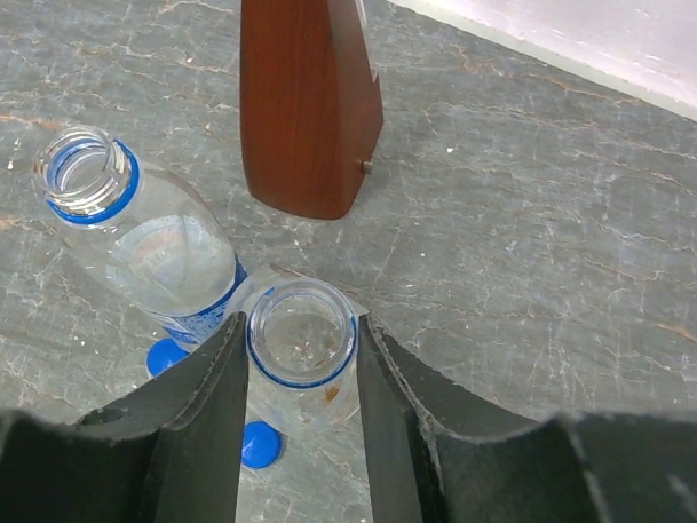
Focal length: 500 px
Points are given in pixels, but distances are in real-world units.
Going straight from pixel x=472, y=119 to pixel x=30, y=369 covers 403 mm.
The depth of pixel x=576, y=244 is 388 mm.
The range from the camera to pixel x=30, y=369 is 347 mm.
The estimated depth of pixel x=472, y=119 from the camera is 428 mm.
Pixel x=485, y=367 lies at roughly 353 mm from the camera.
